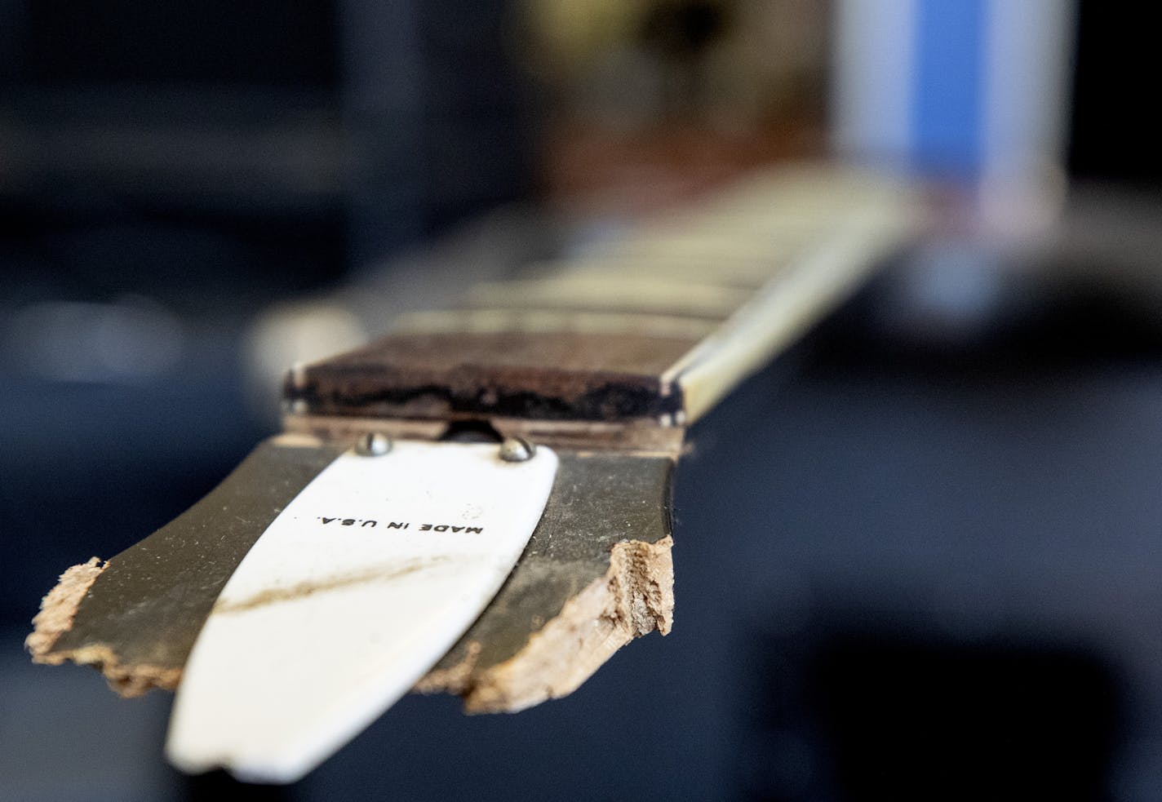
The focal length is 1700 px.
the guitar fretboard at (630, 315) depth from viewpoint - 28cm
